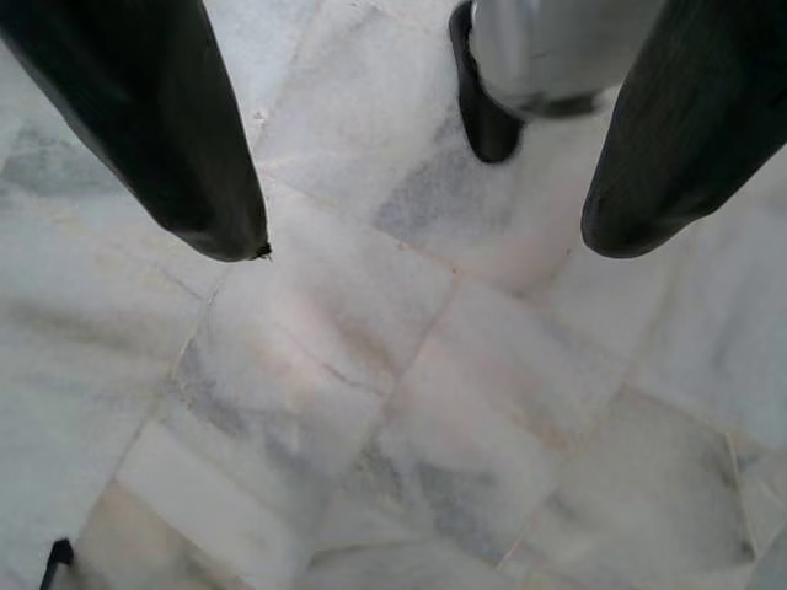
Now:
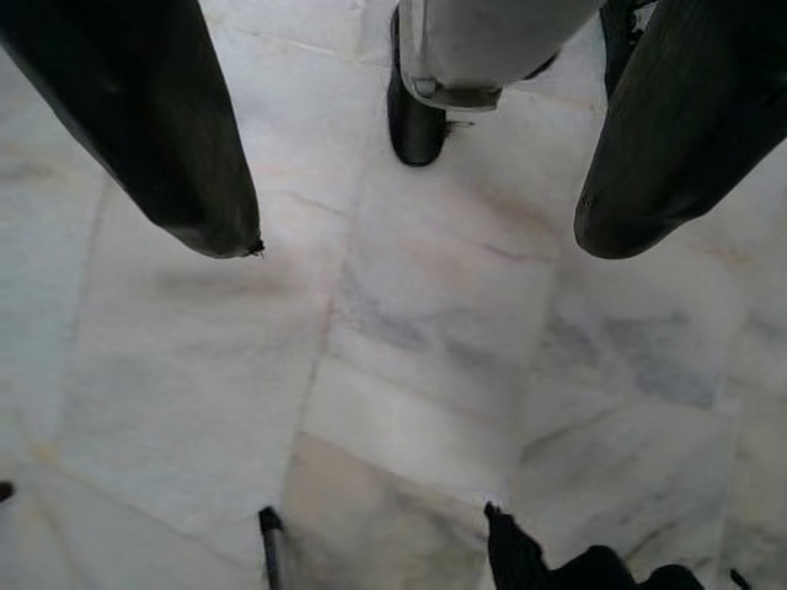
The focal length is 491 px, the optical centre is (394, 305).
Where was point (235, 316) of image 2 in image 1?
[80, 360]
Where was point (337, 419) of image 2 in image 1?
[150, 478]
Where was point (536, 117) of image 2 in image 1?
[400, 264]
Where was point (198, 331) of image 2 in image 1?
[43, 363]
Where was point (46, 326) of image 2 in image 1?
out of view
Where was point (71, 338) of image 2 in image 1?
out of view
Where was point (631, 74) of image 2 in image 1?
on the gripper
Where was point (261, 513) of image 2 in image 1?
[55, 543]
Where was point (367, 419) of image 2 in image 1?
[177, 486]
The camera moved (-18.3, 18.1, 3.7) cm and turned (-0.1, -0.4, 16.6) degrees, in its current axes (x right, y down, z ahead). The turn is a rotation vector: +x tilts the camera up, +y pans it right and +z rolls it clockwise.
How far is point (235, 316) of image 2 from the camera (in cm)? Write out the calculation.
Same point in image 1: (80, 360)
Lens distortion: small
Corrected for the turn = (80, 360) rotated by (0.1, 0.4, -16.6) degrees = (113, 445)
Disparity in y = 445 - 316 = 129 px
Pixels from centre = 445 - 305 = 140 px
Depth = (focal length · move down - pixels from centre · move ahead) / disparity = (491 · 18.1 - 140 · 3.7) / 129 = (8887.1 - 518) / 129 = 8369.1 / 129 = 64.9 cm
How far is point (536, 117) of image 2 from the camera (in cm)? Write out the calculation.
Same point in image 1: (400, 264)
Lens distortion: small
Corrected for the turn = (400, 264) rotated by (0.1, 0.4, -16.6) degrees = (391, 263)
Disparity in y = 263 - 117 = 146 px
Pixels from centre = 263 - 305 = -42 px
Depth = (focal length · move down - pixels from centre · move ahead) / disparity = (491 · 18.1 - (-42) · 3.7) / 146 = (8887.1 - (-155.4)) / 146 = 9042.5 / 146 = 61.9 cm
